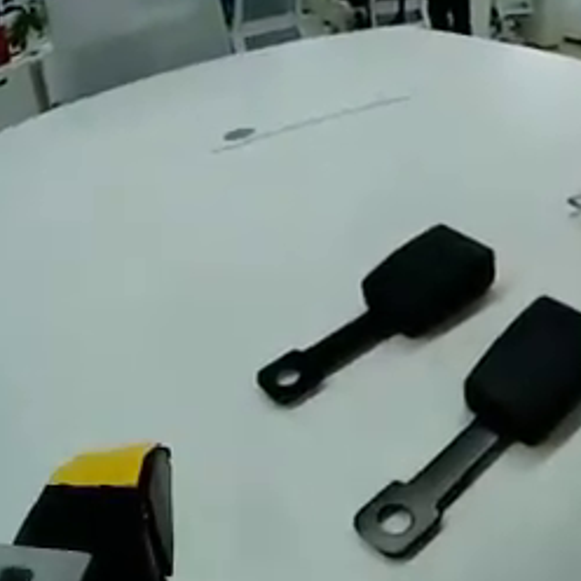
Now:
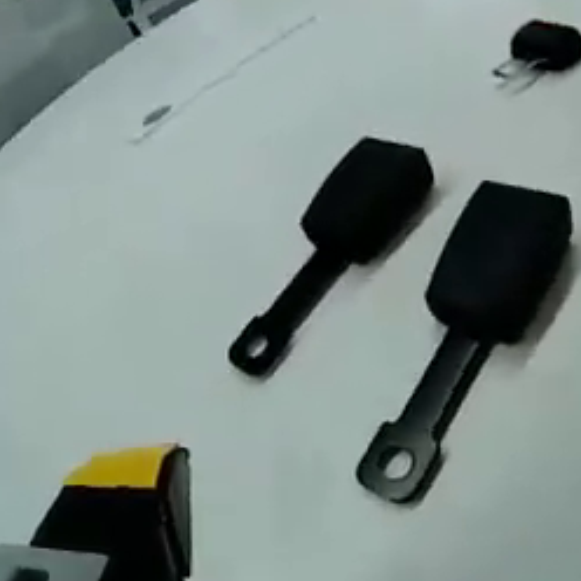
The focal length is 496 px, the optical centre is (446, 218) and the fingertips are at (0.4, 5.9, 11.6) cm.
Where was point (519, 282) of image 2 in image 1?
[552, 392]
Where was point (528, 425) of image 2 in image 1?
[527, 518]
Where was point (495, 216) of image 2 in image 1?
[545, 329]
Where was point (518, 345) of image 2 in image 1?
[537, 447]
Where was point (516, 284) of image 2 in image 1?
[548, 393]
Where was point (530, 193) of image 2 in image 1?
out of view
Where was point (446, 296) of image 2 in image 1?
[482, 387]
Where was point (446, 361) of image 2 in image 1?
[465, 444]
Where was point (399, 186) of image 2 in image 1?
[462, 277]
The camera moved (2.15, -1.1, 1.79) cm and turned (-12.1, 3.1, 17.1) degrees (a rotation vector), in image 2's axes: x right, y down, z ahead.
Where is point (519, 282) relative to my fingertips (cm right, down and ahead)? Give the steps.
Same point in image 1: (552, 392)
Lens distortion: too large to triangulate
Depth by eye ≈ 21.0 cm
Right of the camera = (x − centre x) × depth / focal length = (519 − 446) × 21.0 / 496 = 3.1 cm
Down from the camera = (y − centre y) × depth / focal length = (282 − 218) × 21.0 / 496 = 2.7 cm
Offset = (right, down, depth) − fingertips = (3.1, 2.7, 21.0) − (0.4, 5.9, 11.6) = (2.7, -3.2, 9.4) cm
Between the fingers? no
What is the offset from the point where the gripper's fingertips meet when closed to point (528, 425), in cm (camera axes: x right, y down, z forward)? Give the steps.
Same point in image 1: (527, 518)
Lens distortion: too large to triangulate
Depth by eye ≈ 18.8 cm
Right of the camera ≈ 3.3 cm
Down from the camera ≈ 8.4 cm
Offset = (right, down, depth) − fingertips = (3.3, 8.4, 18.8) − (0.4, 5.9, 11.6) = (2.9, 2.5, 7.2) cm
Between the fingers? no
